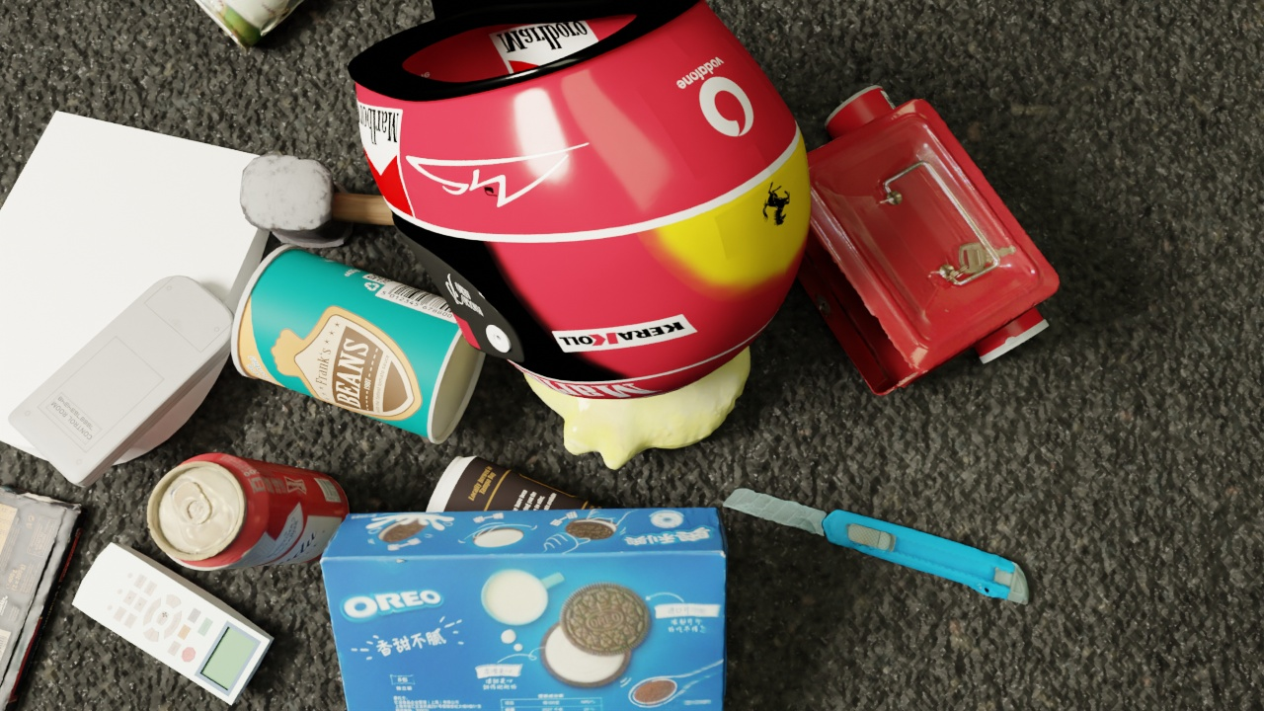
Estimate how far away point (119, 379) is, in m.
0.62
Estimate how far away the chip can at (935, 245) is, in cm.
66.9
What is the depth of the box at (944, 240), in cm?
61.7
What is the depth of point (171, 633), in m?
0.63
